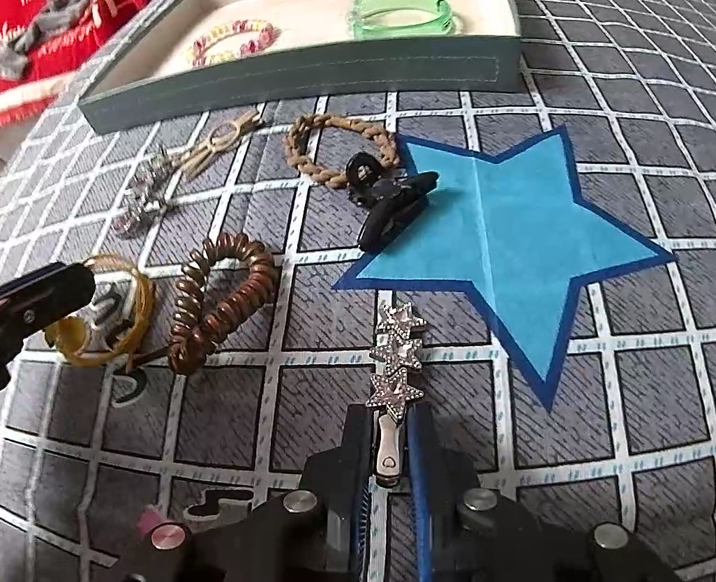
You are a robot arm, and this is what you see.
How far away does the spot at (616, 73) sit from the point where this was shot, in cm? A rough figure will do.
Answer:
21 cm
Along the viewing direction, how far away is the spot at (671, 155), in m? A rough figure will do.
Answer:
0.17 m
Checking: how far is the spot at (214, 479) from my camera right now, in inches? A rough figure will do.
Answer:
5 in
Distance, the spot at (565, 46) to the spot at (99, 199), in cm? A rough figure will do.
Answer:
32 cm
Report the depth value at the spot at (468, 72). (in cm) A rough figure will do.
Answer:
20 cm
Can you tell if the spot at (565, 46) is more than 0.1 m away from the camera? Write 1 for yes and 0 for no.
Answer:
1
